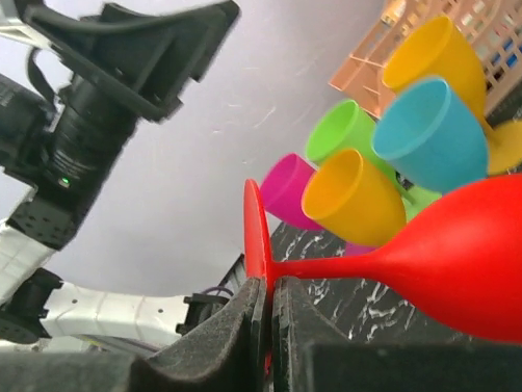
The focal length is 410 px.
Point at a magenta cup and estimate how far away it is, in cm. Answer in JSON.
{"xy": [284, 185], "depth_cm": 52.8}
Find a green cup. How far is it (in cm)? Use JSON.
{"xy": [346, 126], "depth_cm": 47.5}
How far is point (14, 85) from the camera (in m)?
0.331
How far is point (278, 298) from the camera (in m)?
0.119
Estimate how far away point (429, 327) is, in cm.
43.0
